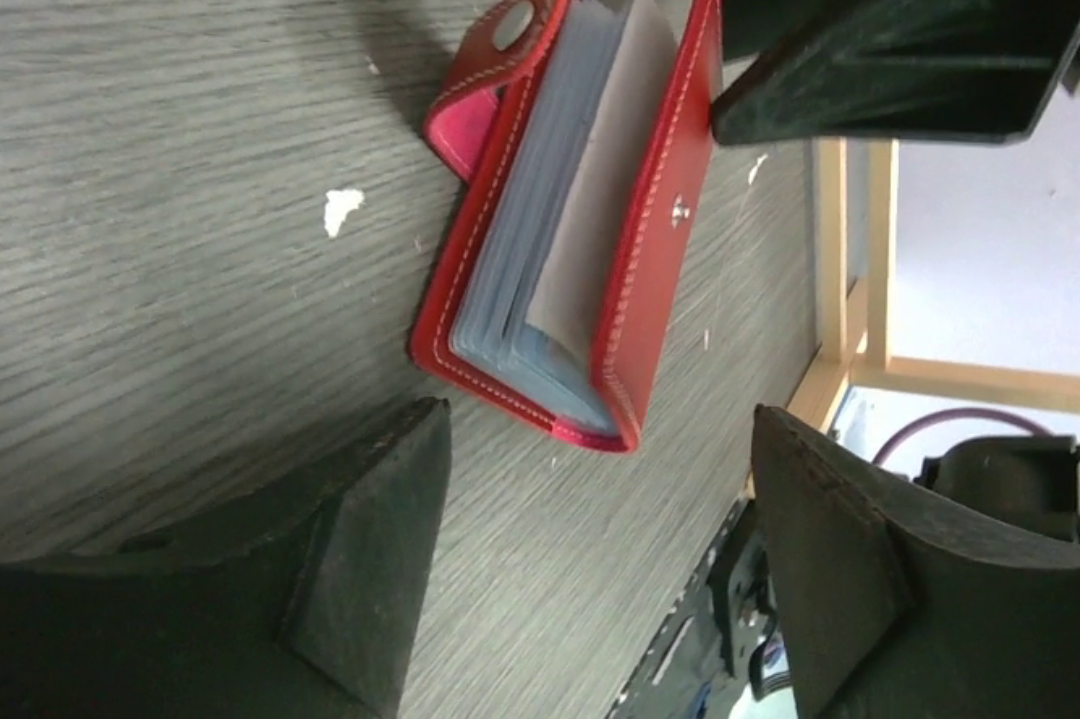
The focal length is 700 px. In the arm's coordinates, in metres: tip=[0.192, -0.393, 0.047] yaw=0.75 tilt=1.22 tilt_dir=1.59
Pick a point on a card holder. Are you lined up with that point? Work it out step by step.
Card holder: pixel (567, 115)
Going straight down, the gripper lands at: (546, 412)
Offset right in the image ≈ 0.004 m
Offset up in the image ≈ 0.065 m
Image right, in the arm's axes = (cos(yaw), sin(yaw)) = (cos(0.75), sin(0.75)) = (0.732, 0.682)
Image up, in the arm's axes = (-sin(yaw), cos(yaw)) = (-0.682, 0.732)
Move = offset right * image right + offset up * image up = 0.004 * (0.732, 0.682) + 0.065 * (-0.682, 0.732) = (-0.041, 0.050) m
Goal = tip + move = (0.192, -0.393) + (-0.041, 0.050) = (0.151, -0.343) m
Length of the move = sqrt((-0.041)^2 + 0.050^2) = 0.065 m
Lined up (within 0.02 m)? 0.065 >= 0.02, so no
